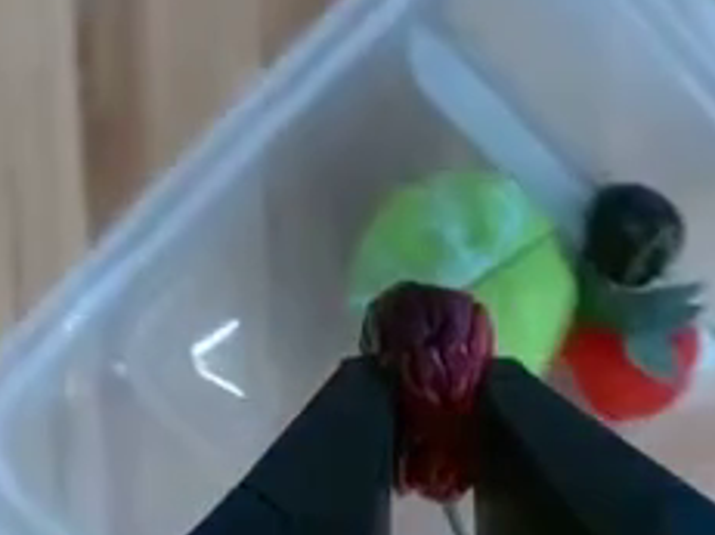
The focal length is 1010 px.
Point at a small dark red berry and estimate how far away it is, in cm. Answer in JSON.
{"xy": [425, 341], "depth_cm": 10.3}
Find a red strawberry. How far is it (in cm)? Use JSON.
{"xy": [636, 366], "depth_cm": 24.4}
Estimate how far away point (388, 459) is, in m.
0.08
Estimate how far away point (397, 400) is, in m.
0.10
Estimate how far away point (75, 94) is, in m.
0.24
